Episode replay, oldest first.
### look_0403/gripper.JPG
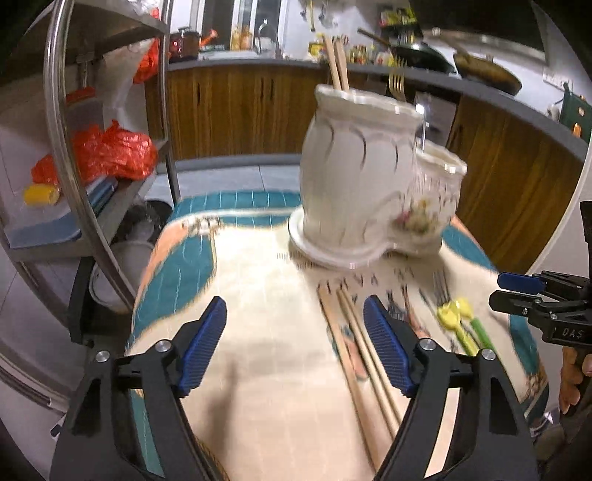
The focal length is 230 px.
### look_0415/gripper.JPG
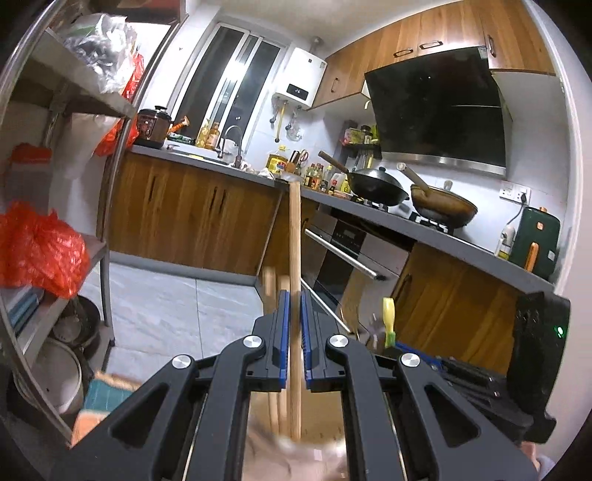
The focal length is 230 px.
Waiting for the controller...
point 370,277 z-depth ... 66.0 cm
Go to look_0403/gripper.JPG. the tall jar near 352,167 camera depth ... 14.0 cm
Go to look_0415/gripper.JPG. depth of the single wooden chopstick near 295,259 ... 13.4 cm
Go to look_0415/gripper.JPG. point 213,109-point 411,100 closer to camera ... Point 411,100
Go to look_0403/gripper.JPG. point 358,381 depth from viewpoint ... 13.5 cm
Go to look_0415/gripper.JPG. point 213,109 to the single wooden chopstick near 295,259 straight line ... 214.0 cm
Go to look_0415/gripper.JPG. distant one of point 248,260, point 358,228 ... Point 248,260
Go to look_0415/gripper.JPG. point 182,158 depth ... 118.1 cm
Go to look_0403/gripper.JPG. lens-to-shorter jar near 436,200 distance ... 17.3 cm
